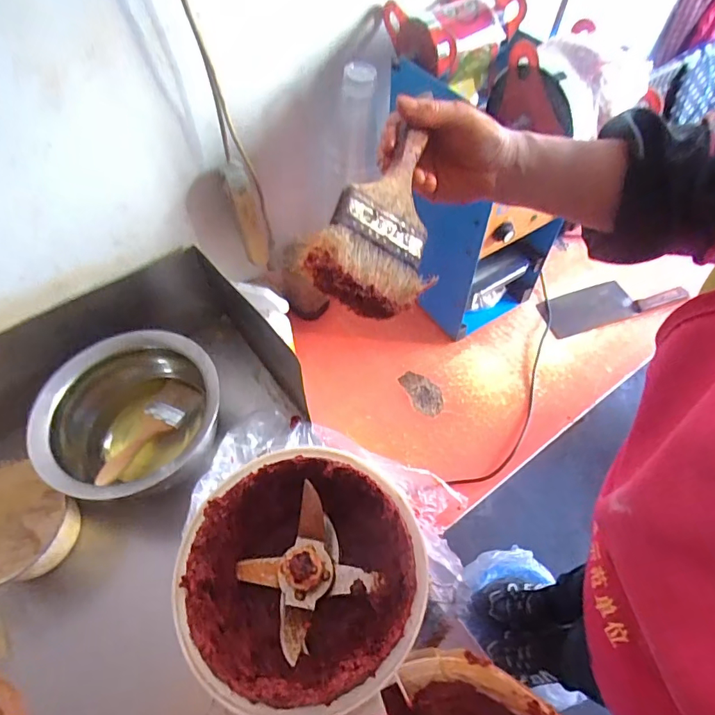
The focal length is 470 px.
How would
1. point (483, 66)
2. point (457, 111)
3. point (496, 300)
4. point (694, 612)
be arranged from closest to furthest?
1. point (694, 612)
2. point (457, 111)
3. point (483, 66)
4. point (496, 300)

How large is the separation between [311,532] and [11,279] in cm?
52.8

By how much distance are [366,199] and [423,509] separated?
555 millimetres

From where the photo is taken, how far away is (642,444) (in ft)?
0.969

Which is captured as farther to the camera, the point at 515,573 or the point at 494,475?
the point at 515,573

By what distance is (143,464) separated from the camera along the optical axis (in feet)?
2.332

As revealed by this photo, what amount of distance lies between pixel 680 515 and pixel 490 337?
2.469ft

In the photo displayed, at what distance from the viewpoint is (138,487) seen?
1.956 feet

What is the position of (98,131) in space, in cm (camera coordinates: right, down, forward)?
(-33.1, -28.9, 59.9)

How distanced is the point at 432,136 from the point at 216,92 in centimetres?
41.1

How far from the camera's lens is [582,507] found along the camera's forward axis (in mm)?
1562

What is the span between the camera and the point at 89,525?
0.683 metres

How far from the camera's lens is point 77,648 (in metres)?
0.631

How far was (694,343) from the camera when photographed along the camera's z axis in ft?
0.881

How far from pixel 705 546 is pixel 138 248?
73.1 cm

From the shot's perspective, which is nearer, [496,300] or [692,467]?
[692,467]

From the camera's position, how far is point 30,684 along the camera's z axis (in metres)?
0.590

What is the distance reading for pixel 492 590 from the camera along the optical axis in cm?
107.8

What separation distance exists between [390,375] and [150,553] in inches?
19.76

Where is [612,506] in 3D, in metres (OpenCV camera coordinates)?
(0.147, 0.086, 0.270)

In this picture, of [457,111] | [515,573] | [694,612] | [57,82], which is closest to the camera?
[694,612]

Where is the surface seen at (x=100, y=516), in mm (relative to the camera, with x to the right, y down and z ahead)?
(-380, 235, 692)

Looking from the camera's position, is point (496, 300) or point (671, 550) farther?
point (496, 300)
